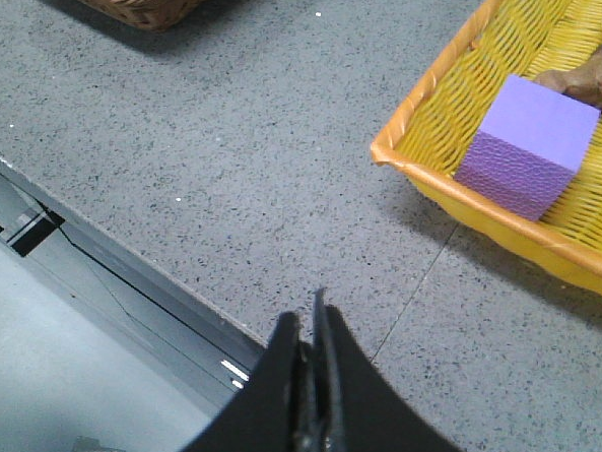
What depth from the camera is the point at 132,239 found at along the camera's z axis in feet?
1.14

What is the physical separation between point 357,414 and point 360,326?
24.4 cm

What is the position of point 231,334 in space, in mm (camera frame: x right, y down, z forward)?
(-45, 70, 326)

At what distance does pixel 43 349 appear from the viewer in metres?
1.16

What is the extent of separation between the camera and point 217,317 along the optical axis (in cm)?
32.4

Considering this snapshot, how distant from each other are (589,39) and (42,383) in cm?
118.1

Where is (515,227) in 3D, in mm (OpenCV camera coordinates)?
(113, 0, 264)

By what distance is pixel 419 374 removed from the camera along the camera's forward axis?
0.30 meters

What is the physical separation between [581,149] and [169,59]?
0.34 metres

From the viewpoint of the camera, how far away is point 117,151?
391mm

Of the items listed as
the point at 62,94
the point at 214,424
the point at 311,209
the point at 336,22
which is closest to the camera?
the point at 214,424

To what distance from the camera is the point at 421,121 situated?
324mm

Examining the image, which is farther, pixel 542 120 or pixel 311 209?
pixel 311 209

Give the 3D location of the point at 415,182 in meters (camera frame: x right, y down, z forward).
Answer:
(0.067, -0.025, 0.291)

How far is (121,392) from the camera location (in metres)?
1.10

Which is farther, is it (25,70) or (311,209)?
(25,70)

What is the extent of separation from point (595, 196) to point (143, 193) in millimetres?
320

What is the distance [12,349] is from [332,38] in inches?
42.51

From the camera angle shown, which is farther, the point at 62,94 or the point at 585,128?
the point at 62,94

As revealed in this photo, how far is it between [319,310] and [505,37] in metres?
0.37

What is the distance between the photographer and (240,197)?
0.37 m

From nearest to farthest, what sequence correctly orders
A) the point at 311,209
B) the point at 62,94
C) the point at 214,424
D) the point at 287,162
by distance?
the point at 214,424 → the point at 311,209 → the point at 287,162 → the point at 62,94

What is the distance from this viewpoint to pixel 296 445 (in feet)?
0.22
